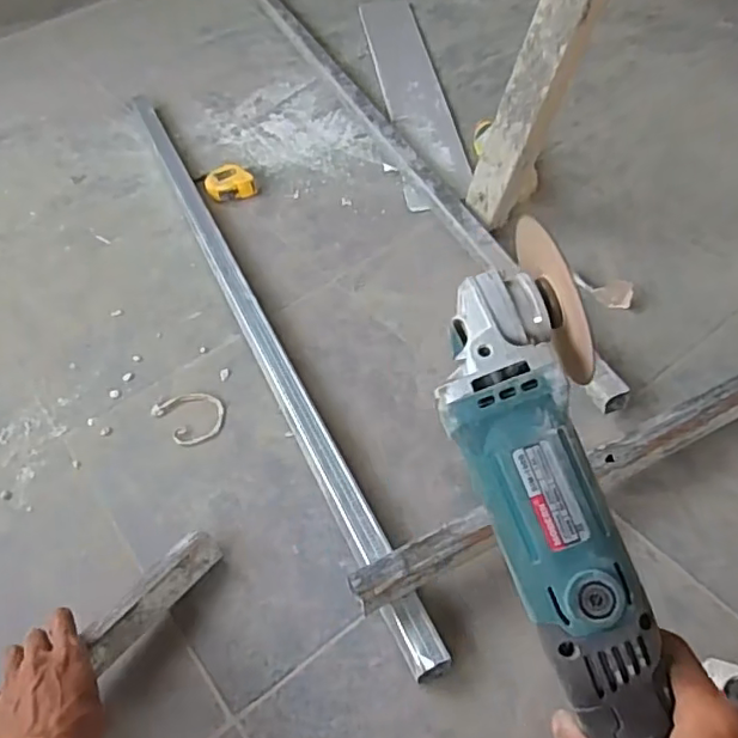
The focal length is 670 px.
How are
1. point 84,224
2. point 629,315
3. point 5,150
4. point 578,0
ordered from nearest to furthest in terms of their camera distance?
point 578,0 → point 629,315 → point 84,224 → point 5,150

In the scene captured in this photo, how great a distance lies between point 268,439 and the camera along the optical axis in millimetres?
766

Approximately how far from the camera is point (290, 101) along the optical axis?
1280mm

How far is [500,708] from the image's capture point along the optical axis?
554 mm

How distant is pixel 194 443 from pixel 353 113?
714mm

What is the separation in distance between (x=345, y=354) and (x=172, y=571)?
1.107ft

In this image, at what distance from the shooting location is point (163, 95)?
1327mm

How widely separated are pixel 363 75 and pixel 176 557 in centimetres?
101.3

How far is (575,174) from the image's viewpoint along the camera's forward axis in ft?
3.46

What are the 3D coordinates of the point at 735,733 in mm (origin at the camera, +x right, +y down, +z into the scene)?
(163, 163, 293)

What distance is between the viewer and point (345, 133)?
3.896 ft

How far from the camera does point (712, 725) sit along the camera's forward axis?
298 millimetres

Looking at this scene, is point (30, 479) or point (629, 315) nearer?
point (30, 479)

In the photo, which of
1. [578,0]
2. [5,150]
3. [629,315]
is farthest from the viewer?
[5,150]

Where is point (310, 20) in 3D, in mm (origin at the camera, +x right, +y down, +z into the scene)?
(-128, -753, 1485)

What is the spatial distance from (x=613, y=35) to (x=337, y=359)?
38.69 inches

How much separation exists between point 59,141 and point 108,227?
12.08 inches

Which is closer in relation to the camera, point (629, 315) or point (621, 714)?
point (621, 714)

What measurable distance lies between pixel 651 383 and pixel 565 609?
0.51m

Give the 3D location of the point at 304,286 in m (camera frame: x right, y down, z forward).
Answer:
(-0.091, -0.115, 0.947)

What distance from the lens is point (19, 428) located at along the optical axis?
2.660ft

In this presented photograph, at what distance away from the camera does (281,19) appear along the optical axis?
4.793 feet

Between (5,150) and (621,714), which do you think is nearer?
(621,714)
